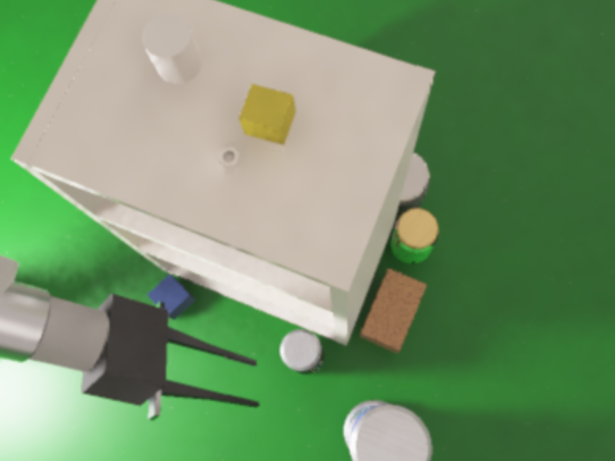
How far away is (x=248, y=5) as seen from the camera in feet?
3.792

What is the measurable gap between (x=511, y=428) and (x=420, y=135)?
462 mm

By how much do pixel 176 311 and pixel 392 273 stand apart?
0.326m

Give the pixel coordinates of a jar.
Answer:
(414,235)

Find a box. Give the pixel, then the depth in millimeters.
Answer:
(393, 311), 956 millimeters

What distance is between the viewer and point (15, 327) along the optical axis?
535mm

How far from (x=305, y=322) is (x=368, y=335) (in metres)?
0.102

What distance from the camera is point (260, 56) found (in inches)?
22.63

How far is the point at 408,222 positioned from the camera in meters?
0.935

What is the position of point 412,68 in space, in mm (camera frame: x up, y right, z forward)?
(137, 89, 564)

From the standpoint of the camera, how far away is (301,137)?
1.817 feet

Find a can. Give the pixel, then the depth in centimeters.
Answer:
(301,352), 87.0 centimeters

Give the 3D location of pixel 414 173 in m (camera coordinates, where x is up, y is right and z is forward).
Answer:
(0.081, 0.153, 0.952)

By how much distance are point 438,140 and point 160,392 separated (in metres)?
0.648

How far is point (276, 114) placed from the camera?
1.719ft

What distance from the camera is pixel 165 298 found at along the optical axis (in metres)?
0.987

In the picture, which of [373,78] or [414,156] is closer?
[373,78]

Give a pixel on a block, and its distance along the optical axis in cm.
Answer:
(268, 114), 52.4 cm

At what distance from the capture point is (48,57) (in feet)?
3.778
